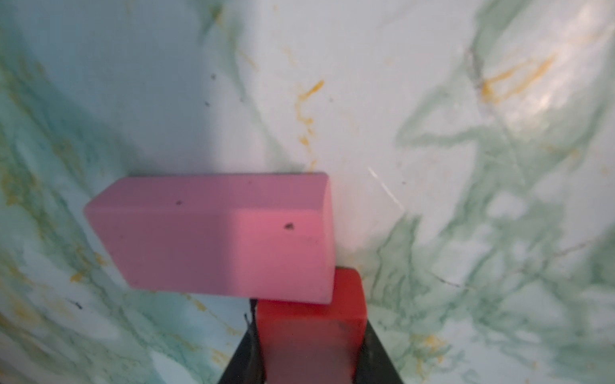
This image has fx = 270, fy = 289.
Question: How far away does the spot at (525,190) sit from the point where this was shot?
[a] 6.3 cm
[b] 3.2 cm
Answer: a

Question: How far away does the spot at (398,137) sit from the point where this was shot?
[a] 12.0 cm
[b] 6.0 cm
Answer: b

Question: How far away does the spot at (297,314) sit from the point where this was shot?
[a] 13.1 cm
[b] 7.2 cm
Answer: b

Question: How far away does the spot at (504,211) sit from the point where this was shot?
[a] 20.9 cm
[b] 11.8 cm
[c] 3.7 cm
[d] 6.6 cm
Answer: d

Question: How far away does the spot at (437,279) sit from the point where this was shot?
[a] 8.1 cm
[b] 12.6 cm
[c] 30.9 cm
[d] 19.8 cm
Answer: a

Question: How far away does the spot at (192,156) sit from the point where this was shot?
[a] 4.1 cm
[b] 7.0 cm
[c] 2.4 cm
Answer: b

